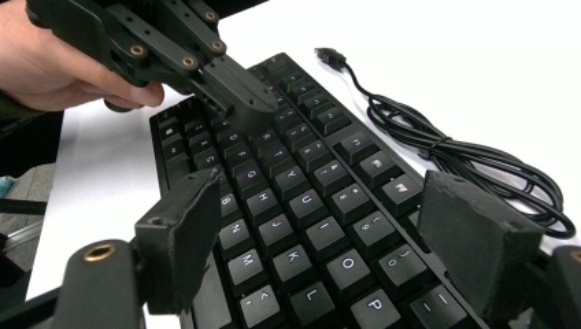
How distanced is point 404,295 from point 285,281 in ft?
0.152

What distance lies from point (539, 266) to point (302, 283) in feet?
0.268

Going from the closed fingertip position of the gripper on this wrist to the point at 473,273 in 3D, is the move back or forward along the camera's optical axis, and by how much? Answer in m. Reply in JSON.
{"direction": "back", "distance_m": 0.041}

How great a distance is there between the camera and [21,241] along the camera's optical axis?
109.8 cm

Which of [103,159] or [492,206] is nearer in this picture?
[492,206]

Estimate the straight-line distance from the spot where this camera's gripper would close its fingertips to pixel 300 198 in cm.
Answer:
3.8

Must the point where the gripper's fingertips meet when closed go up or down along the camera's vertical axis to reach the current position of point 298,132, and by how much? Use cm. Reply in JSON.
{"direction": "up", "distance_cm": 2.6}

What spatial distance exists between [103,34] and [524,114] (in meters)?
0.236

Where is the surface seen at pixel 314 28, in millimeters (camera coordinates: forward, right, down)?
(321, 26, -147)

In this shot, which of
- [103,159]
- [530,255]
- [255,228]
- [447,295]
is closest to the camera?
[530,255]

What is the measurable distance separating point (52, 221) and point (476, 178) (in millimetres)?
269

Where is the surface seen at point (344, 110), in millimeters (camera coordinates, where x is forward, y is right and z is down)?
(189, 34, -34)

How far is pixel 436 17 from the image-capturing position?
0.280m

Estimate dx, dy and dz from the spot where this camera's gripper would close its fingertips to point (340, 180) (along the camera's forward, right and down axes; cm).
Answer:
(3.9, 1.7, 0.1)

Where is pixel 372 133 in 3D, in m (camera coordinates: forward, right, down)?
(0.170, 0.046, -0.018)

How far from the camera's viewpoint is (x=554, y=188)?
0.435ft

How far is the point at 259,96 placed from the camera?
155 mm

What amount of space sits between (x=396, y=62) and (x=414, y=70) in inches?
0.76

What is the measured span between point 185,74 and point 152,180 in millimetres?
97

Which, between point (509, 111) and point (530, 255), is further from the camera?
point (509, 111)

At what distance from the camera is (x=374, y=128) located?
0.650ft

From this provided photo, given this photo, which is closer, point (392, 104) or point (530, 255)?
point (530, 255)

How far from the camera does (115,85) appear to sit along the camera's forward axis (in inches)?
6.66

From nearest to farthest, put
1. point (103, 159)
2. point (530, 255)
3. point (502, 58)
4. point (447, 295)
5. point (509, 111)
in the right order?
point (530, 255)
point (447, 295)
point (509, 111)
point (502, 58)
point (103, 159)

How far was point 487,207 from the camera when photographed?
0.229ft

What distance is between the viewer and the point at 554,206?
13.1 cm

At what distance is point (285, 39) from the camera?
31.9 cm
